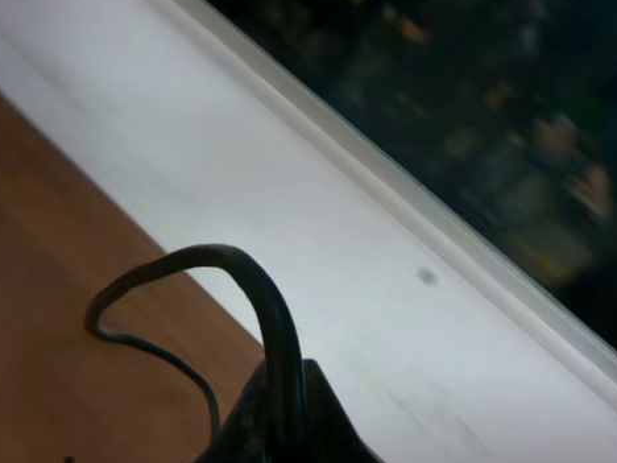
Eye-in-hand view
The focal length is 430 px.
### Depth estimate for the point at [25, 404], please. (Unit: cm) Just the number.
52

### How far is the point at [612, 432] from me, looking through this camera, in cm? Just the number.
50

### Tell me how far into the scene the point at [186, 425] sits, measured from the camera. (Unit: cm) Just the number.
60

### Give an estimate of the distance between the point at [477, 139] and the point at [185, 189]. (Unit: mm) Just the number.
1222

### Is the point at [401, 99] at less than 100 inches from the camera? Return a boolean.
True

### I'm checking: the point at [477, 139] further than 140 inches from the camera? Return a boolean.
False

